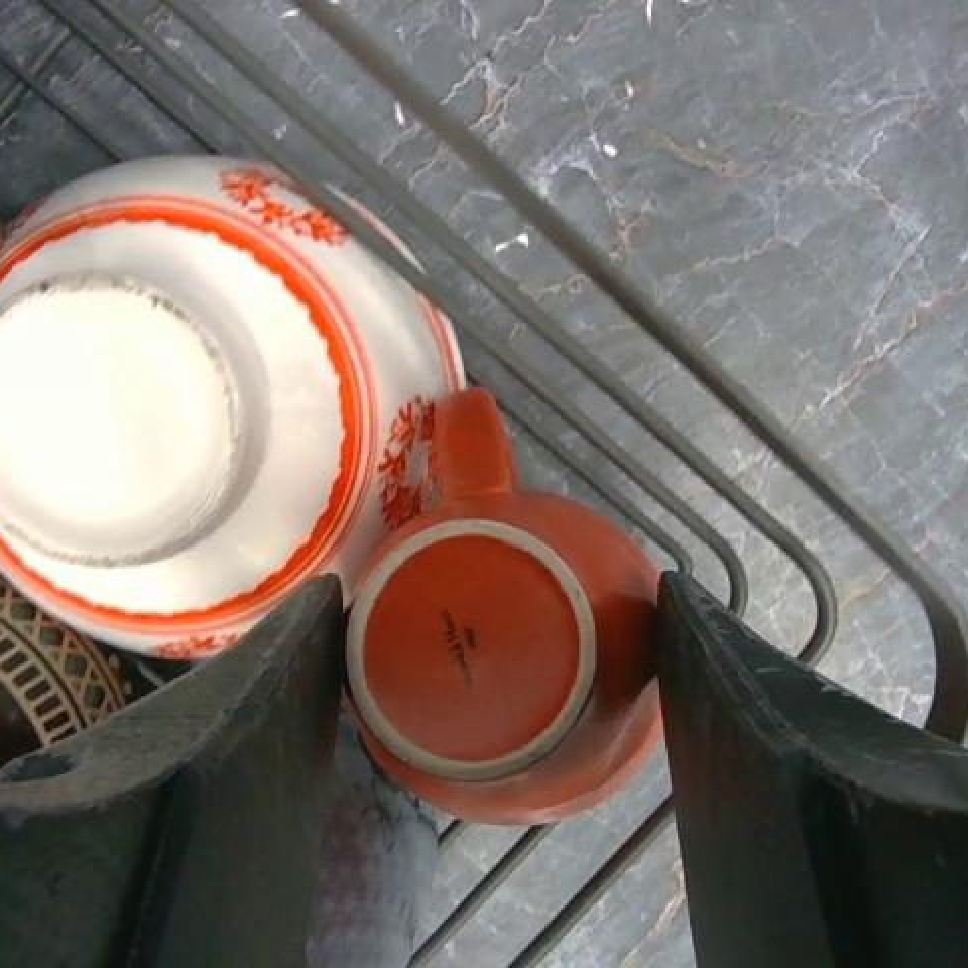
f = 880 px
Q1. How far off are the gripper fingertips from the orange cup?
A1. Roughly 2.3 centimeters.

